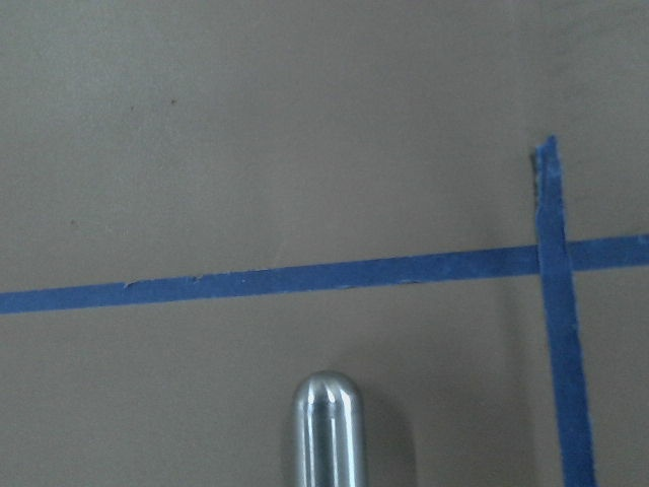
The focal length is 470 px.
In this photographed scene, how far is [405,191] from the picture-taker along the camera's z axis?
173 mm

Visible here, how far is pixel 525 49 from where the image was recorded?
0.166 meters

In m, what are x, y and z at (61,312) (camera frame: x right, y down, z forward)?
(-0.117, 0.030, 0.209)

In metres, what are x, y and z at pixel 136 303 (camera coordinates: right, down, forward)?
(-0.080, 0.024, 0.199)

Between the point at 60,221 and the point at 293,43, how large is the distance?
0.431 feet

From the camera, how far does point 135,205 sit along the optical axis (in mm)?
205

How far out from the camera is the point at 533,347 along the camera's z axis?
0.510 ft

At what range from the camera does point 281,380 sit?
0.178 m

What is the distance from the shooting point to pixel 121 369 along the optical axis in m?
0.198

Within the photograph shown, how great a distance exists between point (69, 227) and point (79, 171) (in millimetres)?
26

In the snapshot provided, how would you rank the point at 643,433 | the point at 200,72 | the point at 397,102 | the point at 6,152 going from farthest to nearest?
the point at 6,152 > the point at 200,72 > the point at 397,102 > the point at 643,433

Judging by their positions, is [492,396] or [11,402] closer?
[492,396]

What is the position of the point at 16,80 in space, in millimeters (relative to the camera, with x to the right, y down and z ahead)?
(-153, -82, 232)

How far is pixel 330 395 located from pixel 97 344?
0.350 feet

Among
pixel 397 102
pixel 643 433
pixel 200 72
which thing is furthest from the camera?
pixel 200 72

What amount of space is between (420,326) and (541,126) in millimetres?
81

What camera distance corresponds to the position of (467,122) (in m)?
0.169

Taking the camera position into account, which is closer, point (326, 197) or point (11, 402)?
point (326, 197)

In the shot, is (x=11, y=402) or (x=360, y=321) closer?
(x=360, y=321)

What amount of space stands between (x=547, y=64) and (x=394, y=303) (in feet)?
0.325

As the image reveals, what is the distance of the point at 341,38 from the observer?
0.611 ft

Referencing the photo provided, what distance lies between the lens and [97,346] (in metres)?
0.202

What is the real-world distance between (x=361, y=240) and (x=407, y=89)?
59 mm
